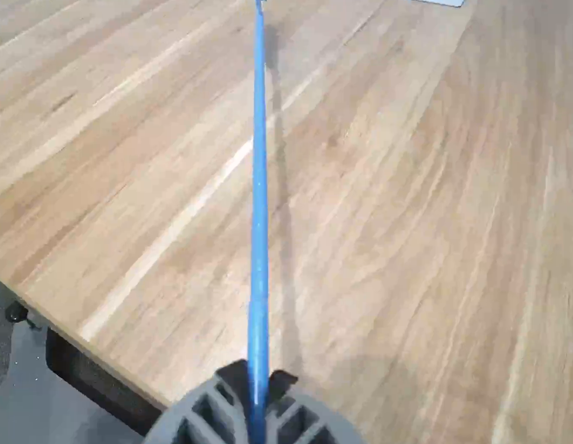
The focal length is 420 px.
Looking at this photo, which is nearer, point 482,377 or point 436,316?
point 482,377

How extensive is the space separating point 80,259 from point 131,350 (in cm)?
7.8

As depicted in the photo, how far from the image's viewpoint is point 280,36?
0.44 metres

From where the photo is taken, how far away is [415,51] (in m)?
0.40

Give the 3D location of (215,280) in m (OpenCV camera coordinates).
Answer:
(-0.039, 0.031, 0.225)

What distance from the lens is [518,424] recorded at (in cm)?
16.6

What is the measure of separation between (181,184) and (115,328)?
4.46 inches

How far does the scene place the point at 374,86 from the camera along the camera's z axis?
0.36 meters

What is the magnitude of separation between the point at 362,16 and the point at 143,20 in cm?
26.1

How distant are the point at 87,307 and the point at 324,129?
0.679 ft

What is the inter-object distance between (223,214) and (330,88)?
6.42 inches

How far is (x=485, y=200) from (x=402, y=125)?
90mm

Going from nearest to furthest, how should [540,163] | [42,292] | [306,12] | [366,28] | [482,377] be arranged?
[482,377], [42,292], [540,163], [366,28], [306,12]

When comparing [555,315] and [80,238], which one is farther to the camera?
[80,238]

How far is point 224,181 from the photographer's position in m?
0.28

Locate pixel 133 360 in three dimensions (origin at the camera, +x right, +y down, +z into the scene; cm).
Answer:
(-7.5, 6.8, 19.4)

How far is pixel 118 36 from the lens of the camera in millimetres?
474

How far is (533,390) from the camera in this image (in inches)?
6.94

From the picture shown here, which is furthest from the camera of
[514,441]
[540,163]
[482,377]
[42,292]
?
[540,163]

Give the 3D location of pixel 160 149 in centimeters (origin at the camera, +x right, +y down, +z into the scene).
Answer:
(-9.4, -5.7, 31.3)

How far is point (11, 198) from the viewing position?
0.939ft

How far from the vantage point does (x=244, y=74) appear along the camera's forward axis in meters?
0.39

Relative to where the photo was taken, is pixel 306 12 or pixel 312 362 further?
pixel 306 12
